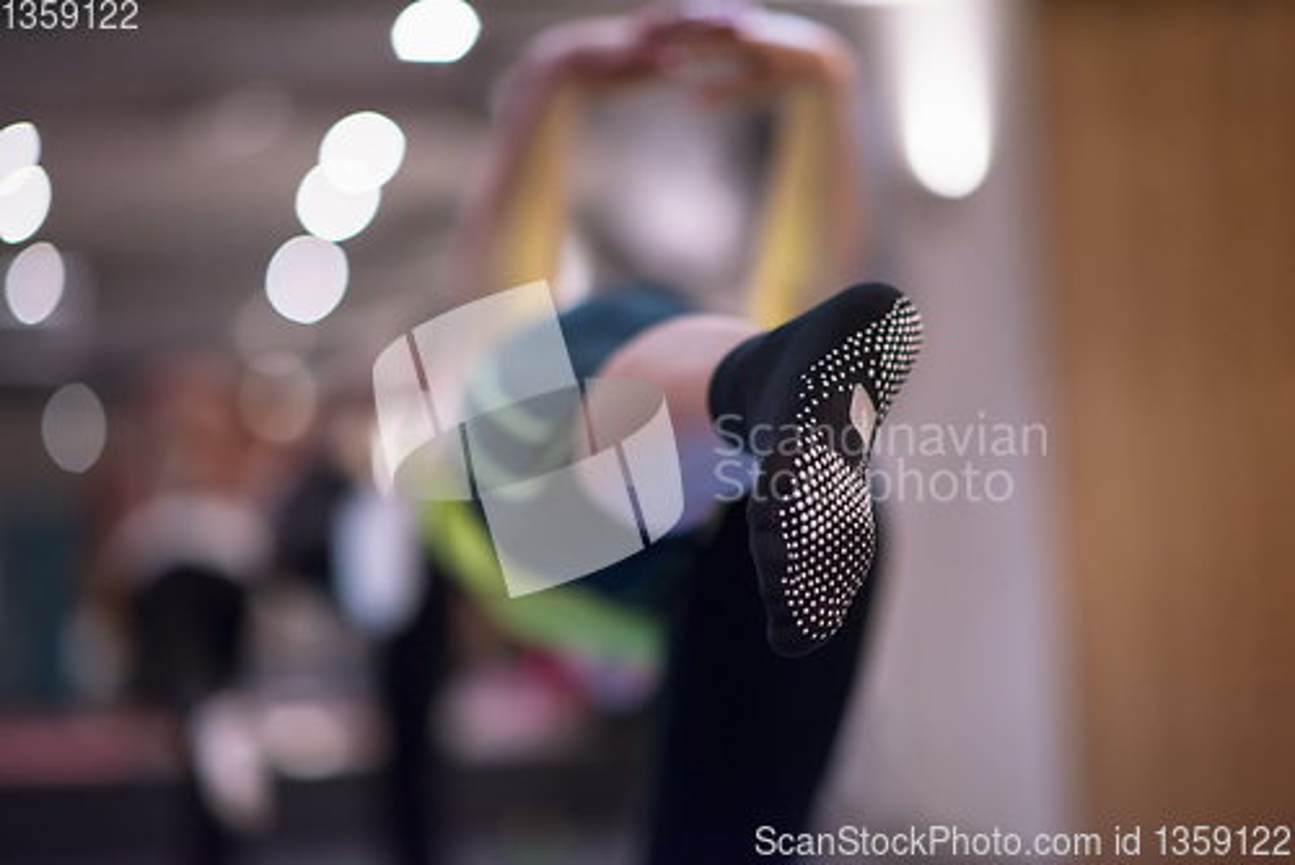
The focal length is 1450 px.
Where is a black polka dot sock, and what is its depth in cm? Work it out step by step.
Location: (814, 449)
Opposite edges: (788, 653), (835, 296)
Apparent size = sqrt((835 - 788)^2 + (653 - 296)^2) = 360 px
Real size: about 22.0 cm
Distance = focal length * real size / apparent size = 1450 * 22.0 / 360 = 88.6 cm
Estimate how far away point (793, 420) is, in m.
0.860
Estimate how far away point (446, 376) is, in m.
1.189
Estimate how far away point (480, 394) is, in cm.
115.7
